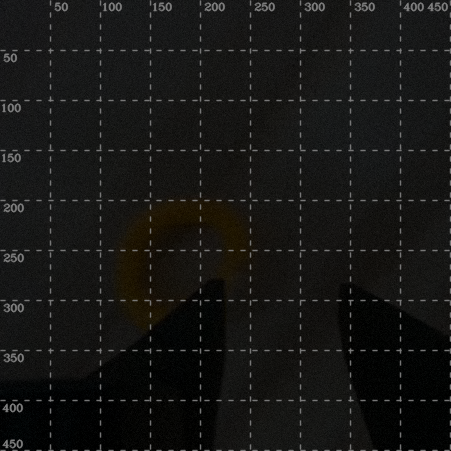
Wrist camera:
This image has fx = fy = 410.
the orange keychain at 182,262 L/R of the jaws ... left
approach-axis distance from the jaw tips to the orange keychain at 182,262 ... 0.051 m
